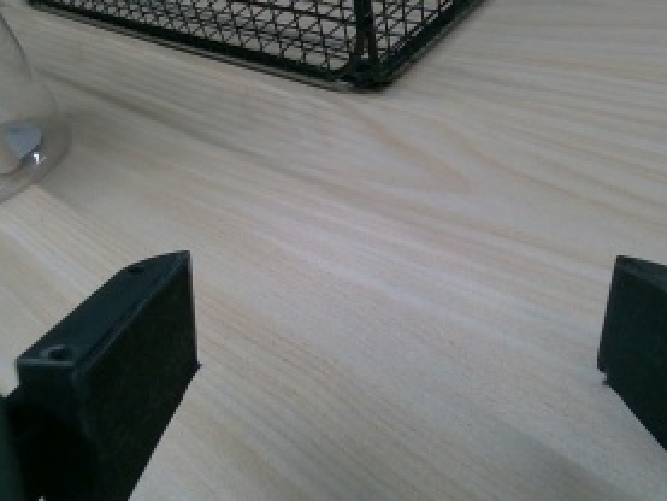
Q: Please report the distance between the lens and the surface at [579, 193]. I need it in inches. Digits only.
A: 6.4
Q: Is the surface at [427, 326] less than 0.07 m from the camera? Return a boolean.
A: False
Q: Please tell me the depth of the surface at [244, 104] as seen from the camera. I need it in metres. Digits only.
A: 0.236
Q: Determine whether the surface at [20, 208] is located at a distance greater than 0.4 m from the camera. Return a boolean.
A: False
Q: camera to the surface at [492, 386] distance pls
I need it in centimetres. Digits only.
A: 12.8
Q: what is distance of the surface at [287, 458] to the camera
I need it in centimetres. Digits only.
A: 12.6
